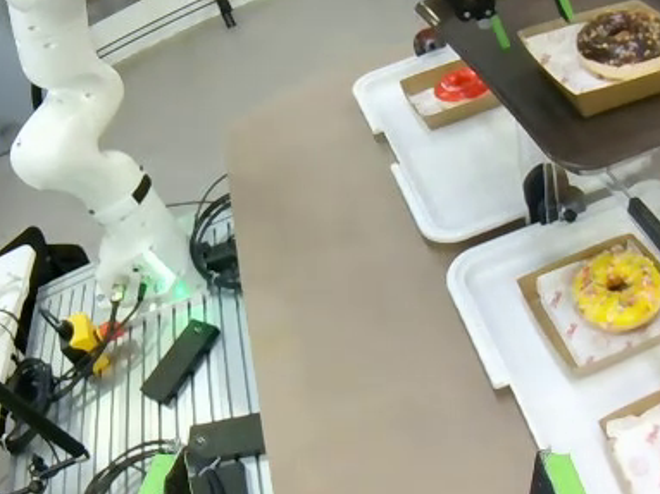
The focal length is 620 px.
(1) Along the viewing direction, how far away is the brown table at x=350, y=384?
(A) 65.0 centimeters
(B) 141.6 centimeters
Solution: (A) 65.0 centimeters
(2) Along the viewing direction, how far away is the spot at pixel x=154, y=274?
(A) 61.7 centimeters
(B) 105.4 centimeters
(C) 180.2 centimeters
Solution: (B) 105.4 centimeters
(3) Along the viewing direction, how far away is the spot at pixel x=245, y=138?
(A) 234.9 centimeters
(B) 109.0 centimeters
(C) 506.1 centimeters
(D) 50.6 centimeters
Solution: (B) 109.0 centimeters
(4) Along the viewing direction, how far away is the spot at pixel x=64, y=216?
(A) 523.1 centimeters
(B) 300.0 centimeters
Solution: (B) 300.0 centimeters
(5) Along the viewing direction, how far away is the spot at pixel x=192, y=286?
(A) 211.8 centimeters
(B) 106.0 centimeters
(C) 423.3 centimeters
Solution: (B) 106.0 centimeters
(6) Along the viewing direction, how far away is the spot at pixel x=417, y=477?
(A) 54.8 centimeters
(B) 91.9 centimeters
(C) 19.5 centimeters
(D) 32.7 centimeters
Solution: (A) 54.8 centimeters
